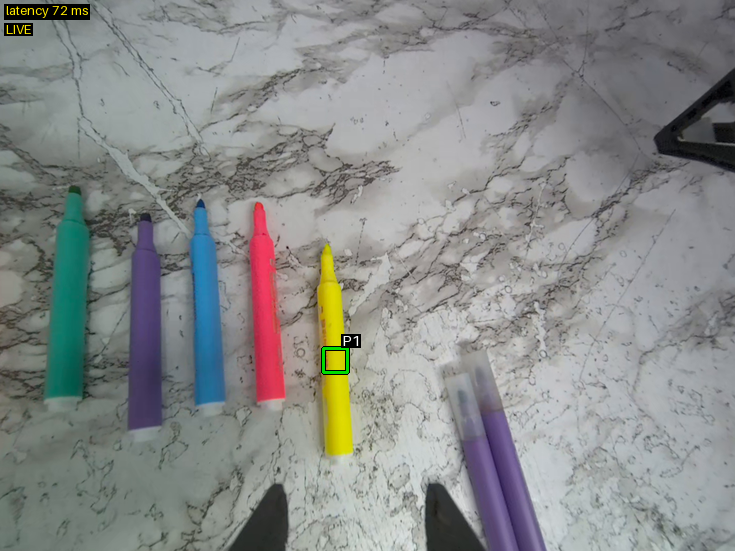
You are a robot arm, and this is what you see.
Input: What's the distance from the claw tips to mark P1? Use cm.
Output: 10.4 centimeters
